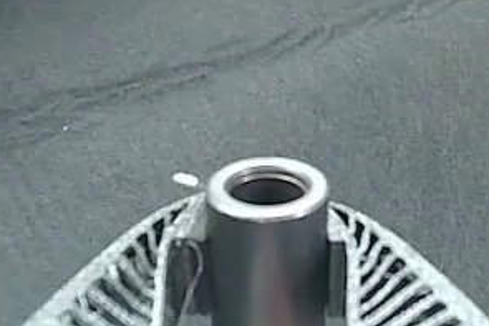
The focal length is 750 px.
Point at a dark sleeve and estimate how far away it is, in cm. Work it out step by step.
Pixel: (264, 288)
Opposite edges: (208, 281), (329, 281)
Size in the image = 329 - 208 = 121 px
Real size ≈ 2.0 cm
Depth = focal length * real size / size in the image = 750 * 2.0 / 121 = 12.4 cm
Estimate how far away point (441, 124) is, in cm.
35.9
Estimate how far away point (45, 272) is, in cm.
24.7
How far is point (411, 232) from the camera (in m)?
0.31
